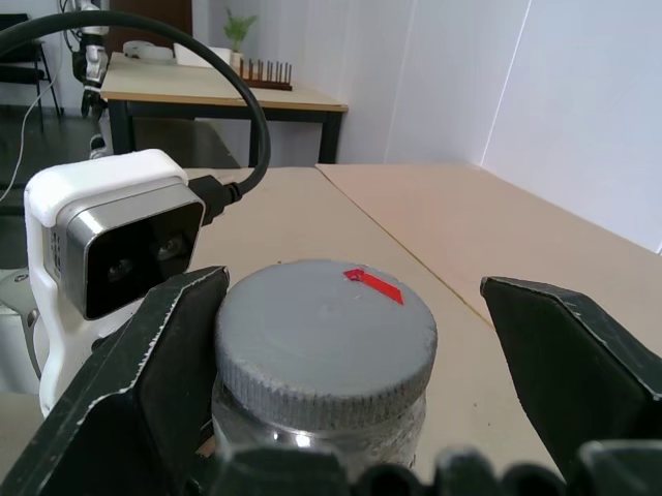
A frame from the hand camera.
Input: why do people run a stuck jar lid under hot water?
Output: The heat makes the lid expand a bit and loosens any sticky residue, so it twists off more easily.
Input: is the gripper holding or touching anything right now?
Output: The jaws are open around a jar with a screw-on lid, and the left one looks close to it or touching it, but it isn't gripped between both.
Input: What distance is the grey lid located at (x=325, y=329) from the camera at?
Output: Around 7.8 centimeters.
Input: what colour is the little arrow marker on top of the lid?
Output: Red
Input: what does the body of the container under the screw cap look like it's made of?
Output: It looks like clear plastic or glass.
